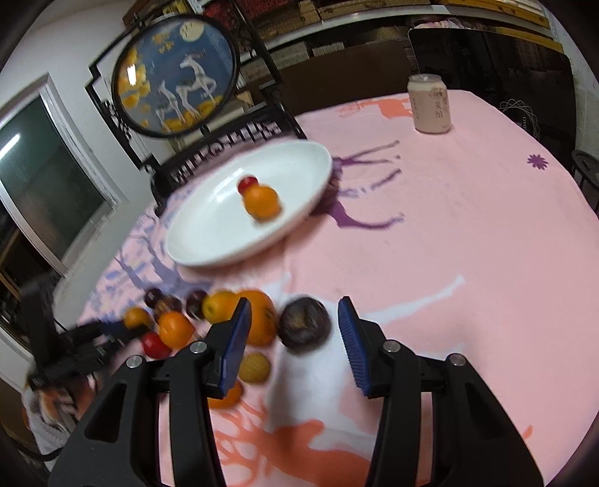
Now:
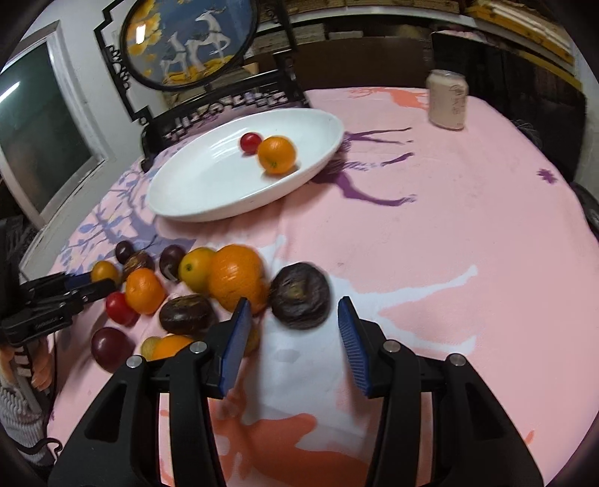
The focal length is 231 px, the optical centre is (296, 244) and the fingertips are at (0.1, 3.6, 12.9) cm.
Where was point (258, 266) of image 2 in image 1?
[268, 303]
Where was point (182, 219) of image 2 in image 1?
[199, 266]
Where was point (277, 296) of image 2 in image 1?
[284, 327]
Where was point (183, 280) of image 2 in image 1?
[206, 318]
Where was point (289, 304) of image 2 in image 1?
[294, 331]
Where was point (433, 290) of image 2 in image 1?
[423, 304]
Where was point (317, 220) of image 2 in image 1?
[316, 253]
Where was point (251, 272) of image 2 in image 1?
[262, 308]
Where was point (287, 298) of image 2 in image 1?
[292, 327]
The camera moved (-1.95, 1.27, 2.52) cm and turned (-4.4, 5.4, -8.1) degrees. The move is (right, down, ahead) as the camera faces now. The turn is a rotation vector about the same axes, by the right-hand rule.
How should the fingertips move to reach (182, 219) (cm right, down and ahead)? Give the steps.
Same point in image 1: (199, 266)
Lens distortion: too large to triangulate
Depth by eye ≈ 18.8 cm
Right of the camera ≈ -10.2 cm
Down from the camera ≈ -2.2 cm
Offset = (right, down, depth) - fingertips = (-10.2, -2.2, 18.8) - (0.1, 3.6, 12.9) = (-10.3, -5.8, 5.9) cm
If I closed now, would that point be between the fingertips? no
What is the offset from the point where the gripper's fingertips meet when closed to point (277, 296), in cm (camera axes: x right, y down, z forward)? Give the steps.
Same point in image 1: (284, 327)
Lens distortion: small
Corrected for the turn = (284, 327) rotated by (4.4, -5.4, 8.1) degrees = (252, 304)
Parallax in x = 252 - 277 = -25 px
Pixels from centre = 252 - 296 = -44 px
Depth = (focal length * move right - pixels from centre * move ahead) / parallax = (231 * (-1.95) - (-44) * 2.52) / (-25) = (-450.45 - (-110.88)) / (-25) = -339.57 / (-25) = 13.6 cm
Right of the camera = (x - centre x) * depth / focal length = (277 - 296) * 13.6 / 231 = -1.1 cm
Down from the camera = (y - centre y) * depth / focal length = (296 - 244) * 13.6 / 231 = 3.1 cm
Offset = (right, down, depth) - fingertips = (-1.1, 3.1, 13.6) - (0.1, 3.6, 12.9) = (-1.2, -0.5, 0.7) cm
If I closed now, would that point be between the fingertips? maybe
